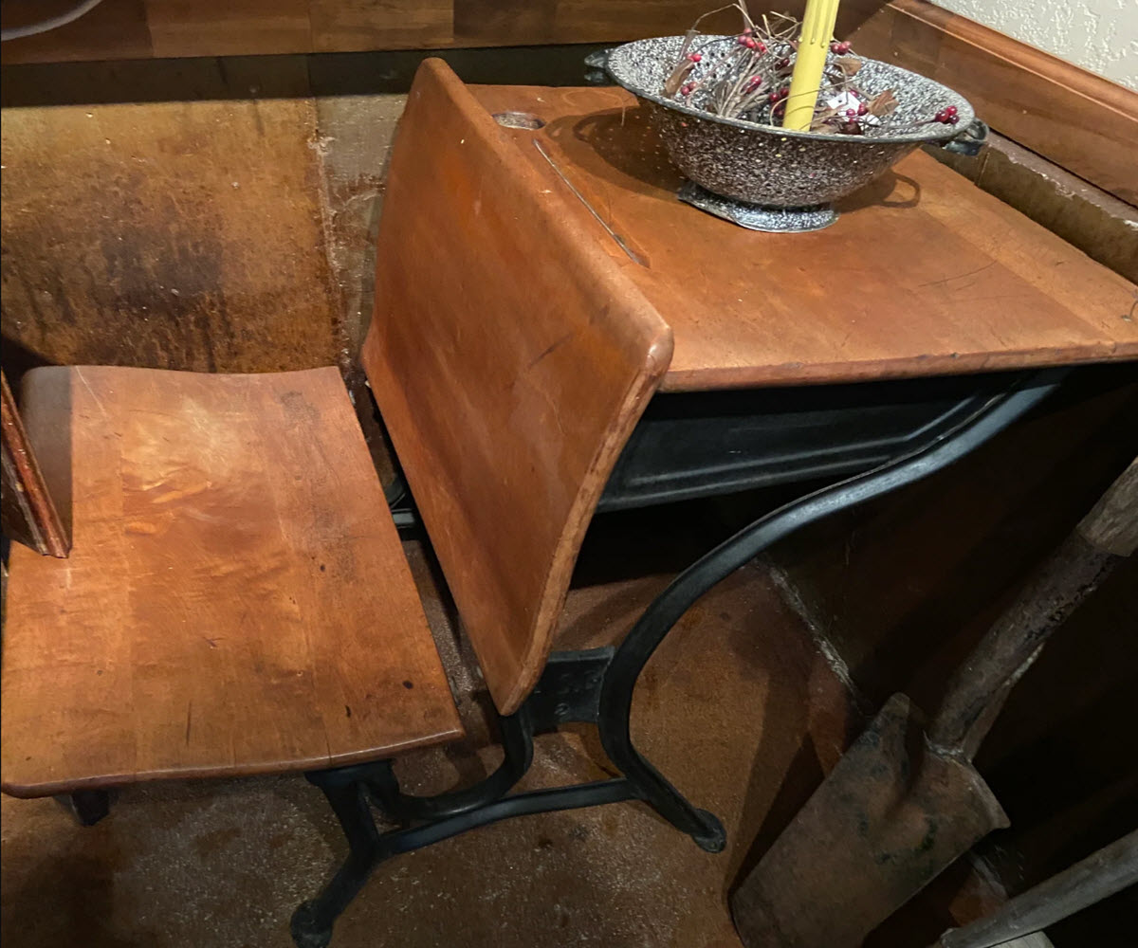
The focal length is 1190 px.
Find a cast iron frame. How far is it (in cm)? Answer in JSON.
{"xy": [615, 687], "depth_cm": 98.6}
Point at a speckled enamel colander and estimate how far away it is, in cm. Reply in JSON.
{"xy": [775, 153], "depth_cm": 80.3}
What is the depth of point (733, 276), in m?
0.823
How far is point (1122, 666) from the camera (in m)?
0.965
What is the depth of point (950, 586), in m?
1.151
